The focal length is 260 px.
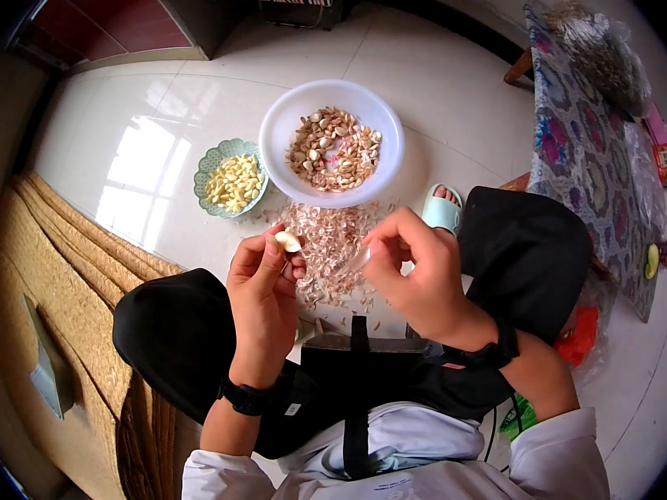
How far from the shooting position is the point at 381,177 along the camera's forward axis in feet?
1.877

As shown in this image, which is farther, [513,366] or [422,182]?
[422,182]

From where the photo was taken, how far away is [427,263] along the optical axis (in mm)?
155

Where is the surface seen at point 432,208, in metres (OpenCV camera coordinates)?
(0.246, -0.103, 0.598)

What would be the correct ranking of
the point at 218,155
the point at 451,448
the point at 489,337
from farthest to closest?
the point at 218,155
the point at 451,448
the point at 489,337

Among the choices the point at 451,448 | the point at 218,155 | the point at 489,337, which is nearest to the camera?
the point at 489,337

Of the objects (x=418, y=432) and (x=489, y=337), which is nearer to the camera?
(x=489, y=337)

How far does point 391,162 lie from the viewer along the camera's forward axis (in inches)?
22.45

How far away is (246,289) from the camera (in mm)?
205

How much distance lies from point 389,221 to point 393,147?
470 mm

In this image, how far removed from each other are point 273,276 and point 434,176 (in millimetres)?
576

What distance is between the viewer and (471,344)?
17.3 centimetres

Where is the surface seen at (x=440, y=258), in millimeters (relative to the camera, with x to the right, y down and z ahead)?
(68, 5, 152)

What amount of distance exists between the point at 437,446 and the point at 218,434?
265 mm

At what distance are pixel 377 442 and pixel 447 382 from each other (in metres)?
0.119

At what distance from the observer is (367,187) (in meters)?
0.584

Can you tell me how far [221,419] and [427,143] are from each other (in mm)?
743

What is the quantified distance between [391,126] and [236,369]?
1.925 ft

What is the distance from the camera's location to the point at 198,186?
0.599 meters

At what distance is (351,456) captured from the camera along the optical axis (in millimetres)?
242

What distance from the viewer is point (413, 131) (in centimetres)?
63.4

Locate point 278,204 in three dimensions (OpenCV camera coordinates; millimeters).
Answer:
(-141, -116, 639)
